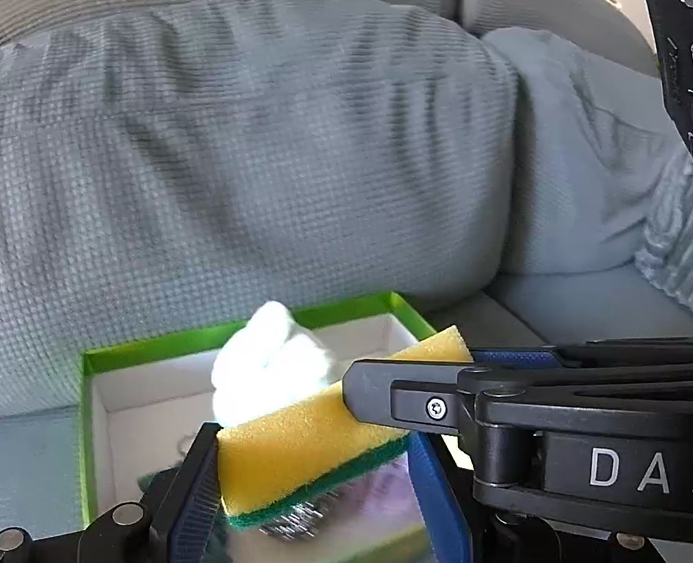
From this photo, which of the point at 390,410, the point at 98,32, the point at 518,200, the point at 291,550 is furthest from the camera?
the point at 518,200

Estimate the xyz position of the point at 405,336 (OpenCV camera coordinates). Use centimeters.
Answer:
(5.3, 4.8, 37.2)

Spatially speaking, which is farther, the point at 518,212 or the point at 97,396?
the point at 518,212

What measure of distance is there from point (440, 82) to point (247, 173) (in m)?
0.198

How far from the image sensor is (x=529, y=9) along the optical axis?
493 millimetres

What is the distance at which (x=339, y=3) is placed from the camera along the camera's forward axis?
331mm

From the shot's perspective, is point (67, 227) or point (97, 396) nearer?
point (67, 227)

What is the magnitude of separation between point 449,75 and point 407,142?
0.290 feet

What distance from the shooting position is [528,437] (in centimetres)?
6.7

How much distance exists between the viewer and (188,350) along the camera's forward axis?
1.025 ft

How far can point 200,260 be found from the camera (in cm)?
29.4

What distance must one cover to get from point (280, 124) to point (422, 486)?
281 mm

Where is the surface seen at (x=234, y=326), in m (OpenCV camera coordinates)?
(-0.088, 0.035, 0.323)

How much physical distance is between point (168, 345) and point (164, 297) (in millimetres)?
40

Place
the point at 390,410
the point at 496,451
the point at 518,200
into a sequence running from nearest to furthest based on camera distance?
the point at 496,451, the point at 390,410, the point at 518,200

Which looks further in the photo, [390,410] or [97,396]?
[97,396]

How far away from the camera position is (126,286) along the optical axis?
0.273m

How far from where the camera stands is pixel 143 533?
0.064m

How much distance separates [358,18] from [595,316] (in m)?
0.453

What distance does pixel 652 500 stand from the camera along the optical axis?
1.92 inches

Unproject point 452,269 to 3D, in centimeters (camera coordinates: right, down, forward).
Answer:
(10.7, -1.3, 42.2)

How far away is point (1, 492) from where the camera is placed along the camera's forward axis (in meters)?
0.216

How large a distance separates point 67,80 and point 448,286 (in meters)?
0.401
